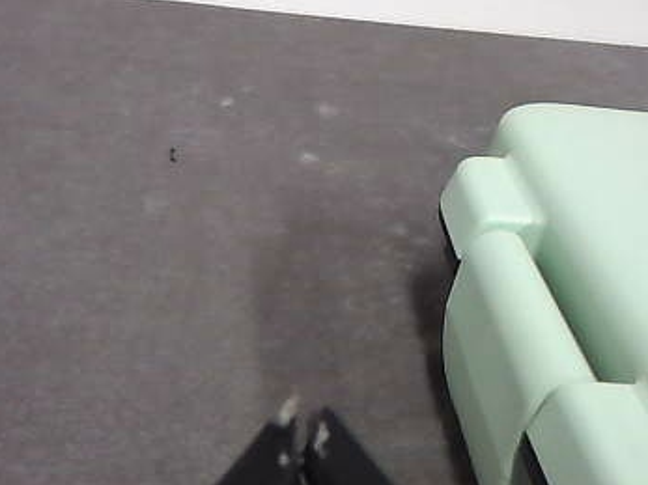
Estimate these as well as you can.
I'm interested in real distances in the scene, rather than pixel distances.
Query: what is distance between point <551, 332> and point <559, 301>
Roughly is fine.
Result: 3 centimeters
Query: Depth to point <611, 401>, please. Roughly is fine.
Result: 21 centimeters
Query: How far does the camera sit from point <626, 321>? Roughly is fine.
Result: 23 centimeters
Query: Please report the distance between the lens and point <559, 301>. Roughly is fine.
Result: 26 centimeters
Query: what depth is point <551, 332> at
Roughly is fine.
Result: 24 centimeters
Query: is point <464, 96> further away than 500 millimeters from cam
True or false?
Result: true
